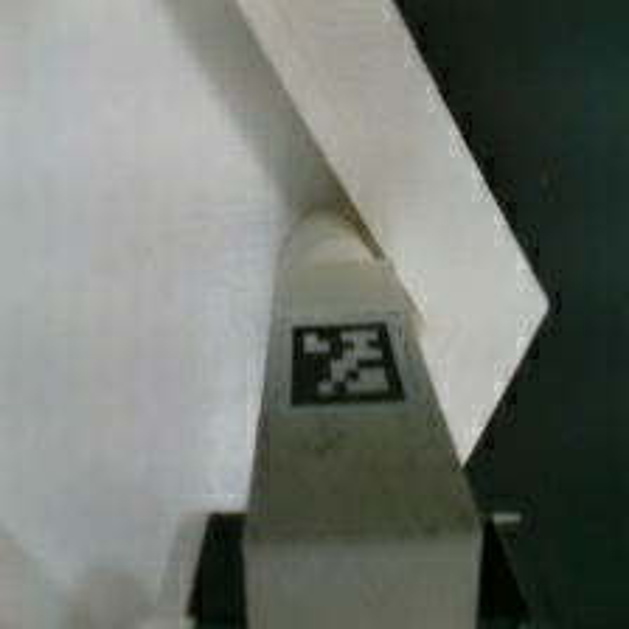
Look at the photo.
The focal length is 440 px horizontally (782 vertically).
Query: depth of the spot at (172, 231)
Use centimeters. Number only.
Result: 13.9
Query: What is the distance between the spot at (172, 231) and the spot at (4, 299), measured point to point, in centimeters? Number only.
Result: 5.3
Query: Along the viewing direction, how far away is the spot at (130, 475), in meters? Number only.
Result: 0.152
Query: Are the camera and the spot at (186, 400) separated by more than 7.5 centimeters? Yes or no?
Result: yes
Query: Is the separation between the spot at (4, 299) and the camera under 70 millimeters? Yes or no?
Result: no
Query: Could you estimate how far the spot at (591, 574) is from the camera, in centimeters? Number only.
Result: 18.7
